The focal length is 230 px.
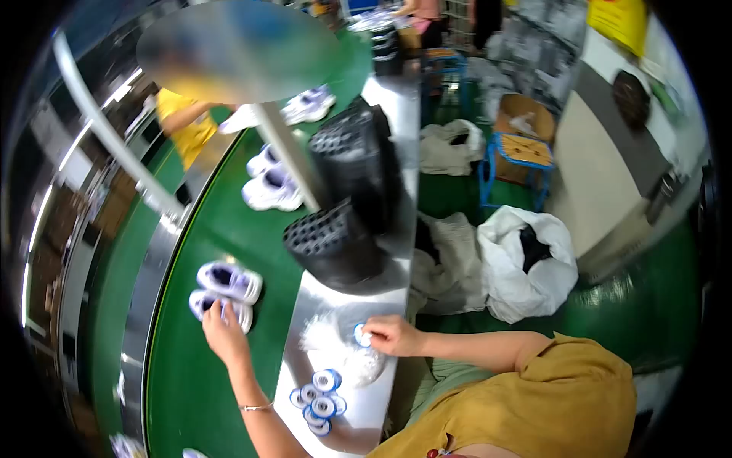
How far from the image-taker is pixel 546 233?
0.861 metres

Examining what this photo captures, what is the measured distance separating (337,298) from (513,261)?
2.616ft

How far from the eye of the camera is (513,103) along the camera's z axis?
3.678 ft

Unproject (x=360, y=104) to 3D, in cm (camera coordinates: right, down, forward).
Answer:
(-0.3, -23.5, 44.6)

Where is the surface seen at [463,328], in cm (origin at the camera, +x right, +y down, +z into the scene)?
(51.8, 56.1, 101.0)

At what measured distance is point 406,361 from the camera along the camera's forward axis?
0.458m

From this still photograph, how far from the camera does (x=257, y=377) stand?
402 millimetres

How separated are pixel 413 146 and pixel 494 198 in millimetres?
887

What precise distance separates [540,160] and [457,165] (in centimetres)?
56.8

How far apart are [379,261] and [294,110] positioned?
2.346ft

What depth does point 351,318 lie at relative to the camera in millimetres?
433

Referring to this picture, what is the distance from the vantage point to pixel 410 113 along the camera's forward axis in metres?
0.749

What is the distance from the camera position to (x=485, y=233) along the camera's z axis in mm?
1007

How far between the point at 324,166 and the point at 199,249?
572 millimetres

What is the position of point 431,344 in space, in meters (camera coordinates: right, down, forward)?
(0.123, 0.220, 0.354)

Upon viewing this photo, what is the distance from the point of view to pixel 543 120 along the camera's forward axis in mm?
1126

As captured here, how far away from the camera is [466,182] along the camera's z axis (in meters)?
1.407
